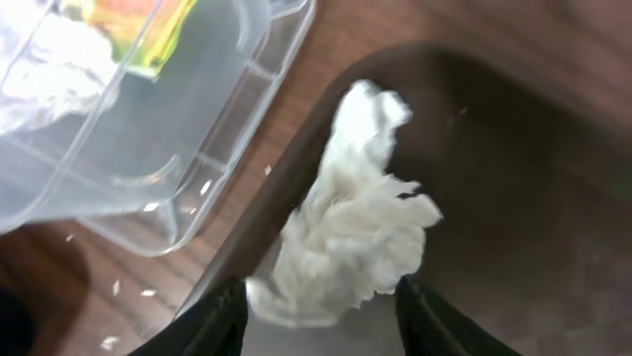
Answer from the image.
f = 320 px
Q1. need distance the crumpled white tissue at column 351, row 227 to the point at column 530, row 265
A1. approx 8.5 cm

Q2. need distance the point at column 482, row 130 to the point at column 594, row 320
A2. approx 8.9 cm

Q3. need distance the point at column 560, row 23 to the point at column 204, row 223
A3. approx 18.2 cm

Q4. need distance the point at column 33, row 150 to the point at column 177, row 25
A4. approx 8.8 cm

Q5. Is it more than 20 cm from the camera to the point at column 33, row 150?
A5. nope

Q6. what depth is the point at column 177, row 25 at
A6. Roughly 12.6 cm from the viewpoint.

